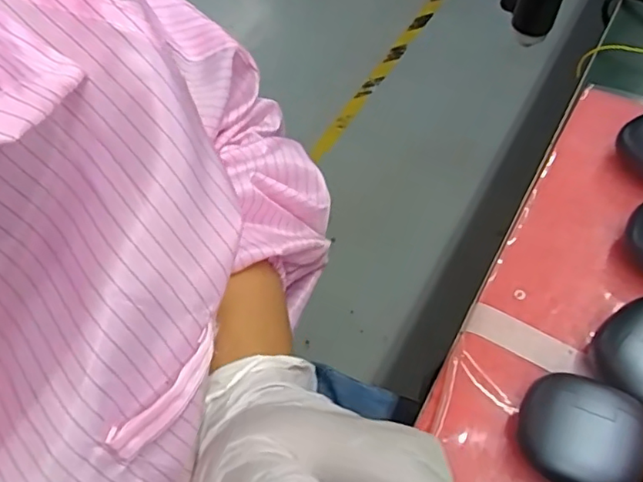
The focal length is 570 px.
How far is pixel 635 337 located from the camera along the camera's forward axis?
0.871ft

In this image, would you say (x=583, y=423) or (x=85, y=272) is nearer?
(x=85, y=272)

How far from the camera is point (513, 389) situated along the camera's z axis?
0.936ft

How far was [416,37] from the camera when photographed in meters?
1.849

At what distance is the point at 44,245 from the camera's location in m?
0.168

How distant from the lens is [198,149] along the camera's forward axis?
172 millimetres

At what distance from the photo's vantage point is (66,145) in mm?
168

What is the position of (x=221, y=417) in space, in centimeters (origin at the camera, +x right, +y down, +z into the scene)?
(-3.6, 6.4, 20.7)

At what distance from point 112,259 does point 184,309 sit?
0.025 meters

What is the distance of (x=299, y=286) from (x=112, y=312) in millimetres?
174

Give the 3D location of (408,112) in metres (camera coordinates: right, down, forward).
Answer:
(0.281, -0.413, 1.818)

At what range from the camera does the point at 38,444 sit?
0.159 meters

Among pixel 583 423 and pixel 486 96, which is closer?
pixel 583 423

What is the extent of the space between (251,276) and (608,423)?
0.565ft

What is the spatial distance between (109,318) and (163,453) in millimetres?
47

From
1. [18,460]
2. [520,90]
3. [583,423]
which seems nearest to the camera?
[18,460]

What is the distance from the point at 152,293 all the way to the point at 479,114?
1645 mm

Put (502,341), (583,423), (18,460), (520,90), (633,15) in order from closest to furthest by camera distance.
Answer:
1. (18,460)
2. (583,423)
3. (502,341)
4. (633,15)
5. (520,90)

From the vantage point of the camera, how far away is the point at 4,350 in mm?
168

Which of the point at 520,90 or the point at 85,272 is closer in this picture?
the point at 85,272

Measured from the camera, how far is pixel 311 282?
1.083 ft

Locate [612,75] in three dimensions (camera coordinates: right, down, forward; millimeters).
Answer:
(233, -133, 441)
